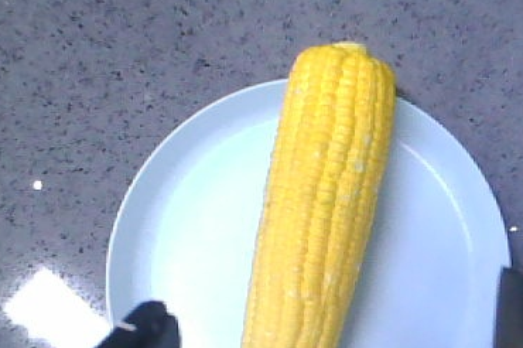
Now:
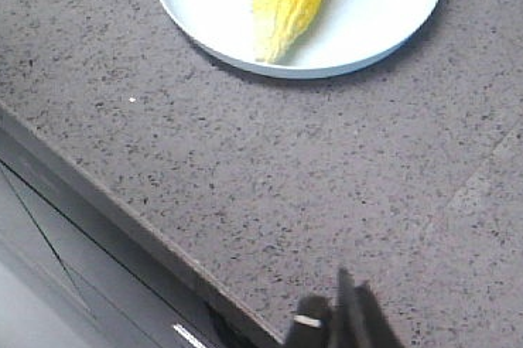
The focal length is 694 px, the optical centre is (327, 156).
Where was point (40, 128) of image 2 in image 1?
out of view
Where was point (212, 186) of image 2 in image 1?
out of view
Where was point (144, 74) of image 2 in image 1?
out of view
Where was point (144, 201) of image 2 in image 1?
out of view
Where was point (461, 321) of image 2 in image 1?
out of view
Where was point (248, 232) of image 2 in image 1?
out of view
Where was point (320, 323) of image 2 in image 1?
on the gripper
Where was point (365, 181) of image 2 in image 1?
out of view
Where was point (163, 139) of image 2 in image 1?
out of view
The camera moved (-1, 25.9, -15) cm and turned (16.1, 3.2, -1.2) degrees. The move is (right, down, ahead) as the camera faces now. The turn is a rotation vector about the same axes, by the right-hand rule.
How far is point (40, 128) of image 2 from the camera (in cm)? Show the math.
Same point in image 1: out of view, so can't triangulate
Depth by eye ~ 38.4 cm
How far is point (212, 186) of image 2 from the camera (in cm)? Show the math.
Same point in image 1: out of view, so can't triangulate
Depth by eye ~ 37.0 cm
